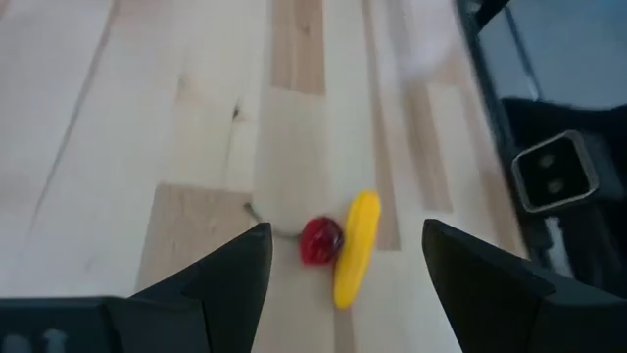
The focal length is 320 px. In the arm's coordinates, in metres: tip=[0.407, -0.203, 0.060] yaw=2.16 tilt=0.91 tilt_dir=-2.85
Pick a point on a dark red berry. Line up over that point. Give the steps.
Dark red berry: at (320, 240)
Going straight down, the gripper lands at: (295, 272)
Offset right in the picture ≈ 0.007 m
Offset up in the picture ≈ 0.012 m
Picture right, in the arm's axes = (cos(yaw), sin(yaw)) = (cos(2.16), sin(2.16)) = (-0.556, 0.831)
Picture up, in the arm's axes = (-sin(yaw), cos(yaw)) = (-0.831, -0.556)
Move = offset right * picture right + offset up * picture up = 0.007 * (-0.556, 0.831) + 0.012 * (-0.831, -0.556) = (-0.014, -0.001) m
New position = tip + move = (0.407, -0.203) + (-0.014, -0.001) = (0.393, -0.204) m
Distance to move = sqrt((-0.014)^2 + (-0.001)^2) = 0.014 m
Lined up already (within 0.02 m)? 0.014 < 0.02, so yes
